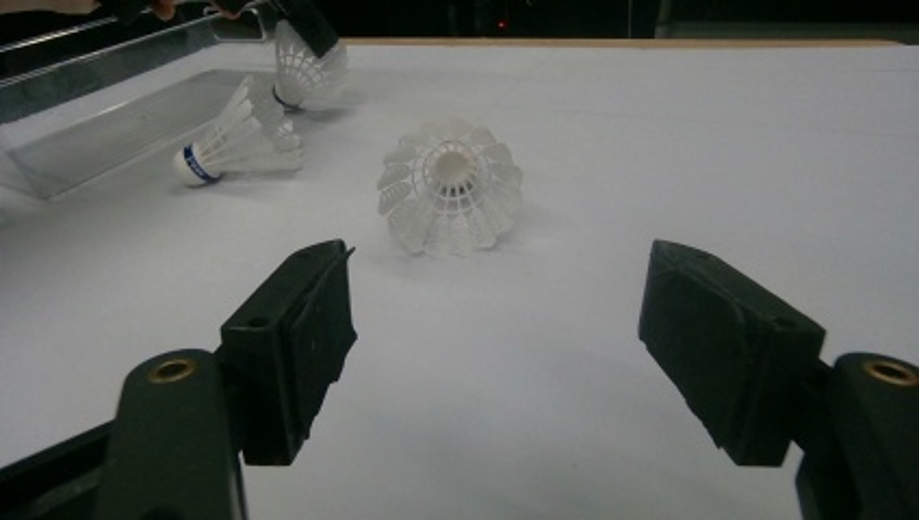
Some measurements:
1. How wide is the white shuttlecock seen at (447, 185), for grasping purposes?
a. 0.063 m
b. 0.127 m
a.
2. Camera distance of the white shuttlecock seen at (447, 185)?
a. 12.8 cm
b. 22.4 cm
b.
